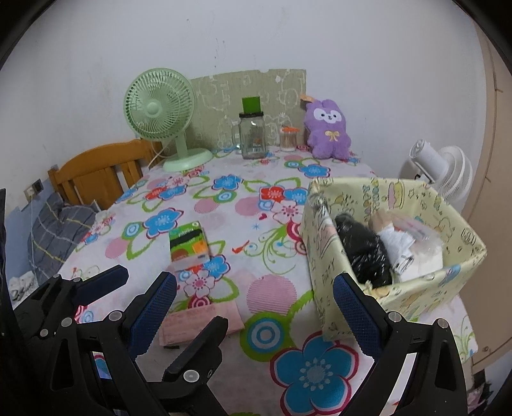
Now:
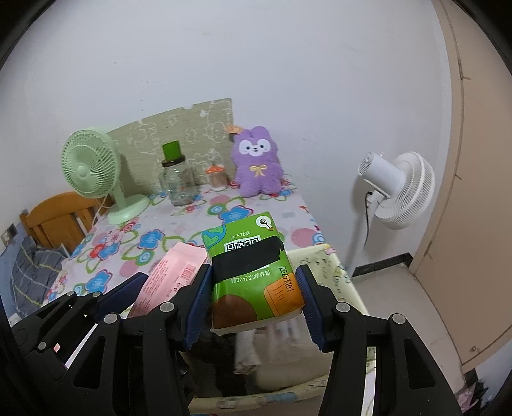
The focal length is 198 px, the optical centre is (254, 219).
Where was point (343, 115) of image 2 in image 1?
[398, 103]
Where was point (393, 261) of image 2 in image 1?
hidden
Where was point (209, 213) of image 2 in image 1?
[286, 166]
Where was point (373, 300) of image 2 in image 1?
hidden
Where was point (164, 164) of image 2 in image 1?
[242, 115]
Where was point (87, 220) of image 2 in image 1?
[131, 173]
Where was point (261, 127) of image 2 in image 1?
[331, 100]
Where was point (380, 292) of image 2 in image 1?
hidden
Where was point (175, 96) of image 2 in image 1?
[252, 58]
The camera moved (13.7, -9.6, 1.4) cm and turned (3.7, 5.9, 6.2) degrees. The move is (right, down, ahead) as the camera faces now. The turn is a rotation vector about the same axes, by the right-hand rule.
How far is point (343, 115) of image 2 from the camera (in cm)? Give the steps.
In image 1: (398, 103)
Lens distortion: too large to triangulate
Depth by eye ≈ 56.8 cm
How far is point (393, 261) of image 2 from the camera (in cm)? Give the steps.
In image 1: hidden, so can't triangulate
Depth by eye ≈ 106.2 cm
